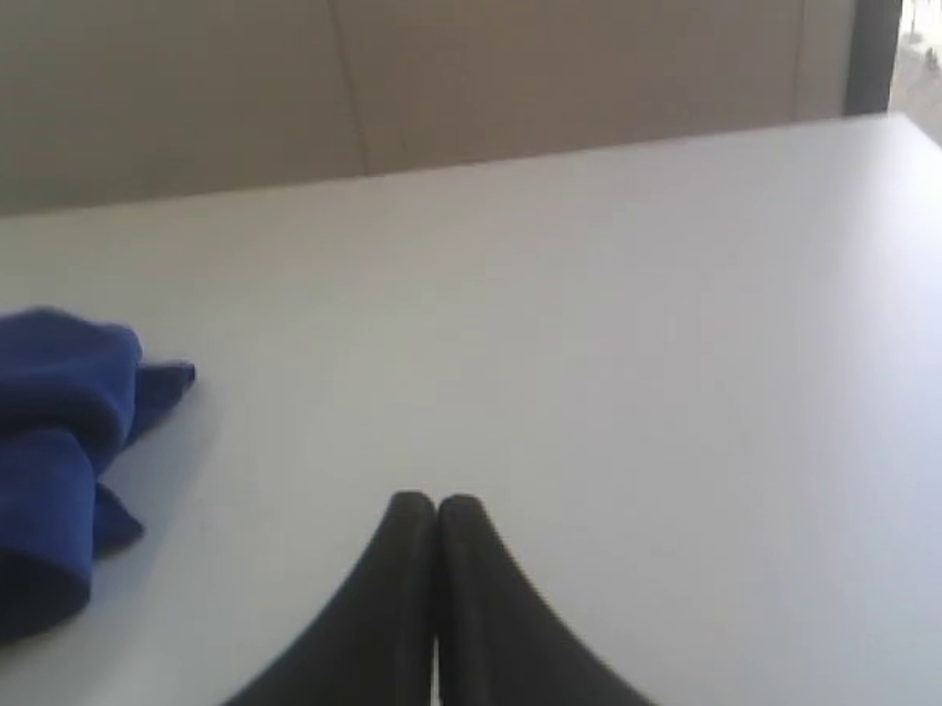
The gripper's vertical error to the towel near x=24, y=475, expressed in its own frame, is 0.101 meters down.
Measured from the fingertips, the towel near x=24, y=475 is 0.292 meters away.
